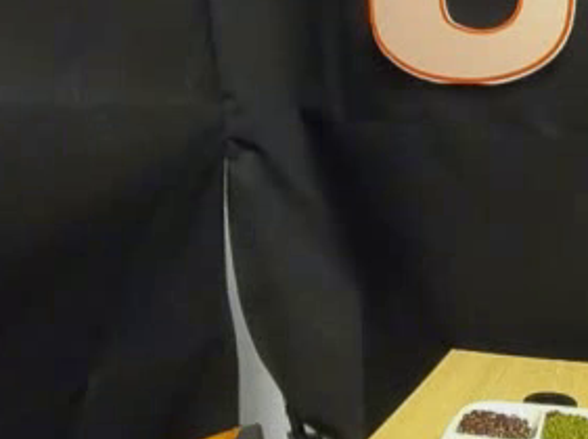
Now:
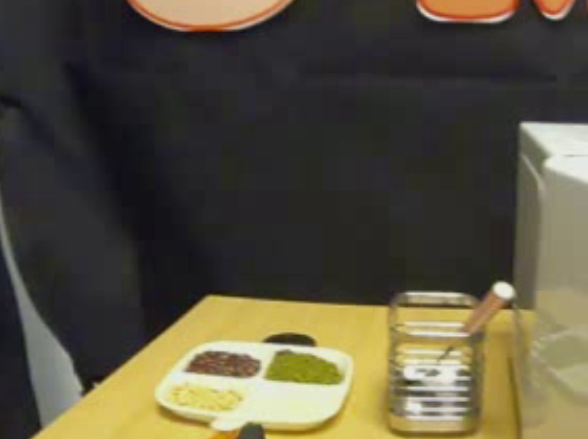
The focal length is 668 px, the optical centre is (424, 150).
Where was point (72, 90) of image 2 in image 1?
[311, 137]
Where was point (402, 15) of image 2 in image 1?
out of view
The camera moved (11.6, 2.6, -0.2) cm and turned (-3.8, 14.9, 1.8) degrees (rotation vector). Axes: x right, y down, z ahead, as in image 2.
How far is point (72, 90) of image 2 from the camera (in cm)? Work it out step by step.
In image 1: (311, 137)
Lens distortion: too large to triangulate
Estimated depth ~ 92.2 cm
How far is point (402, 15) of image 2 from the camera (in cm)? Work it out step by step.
In image 1: out of view, so can't triangulate
Estimated depth ~ 80.0 cm
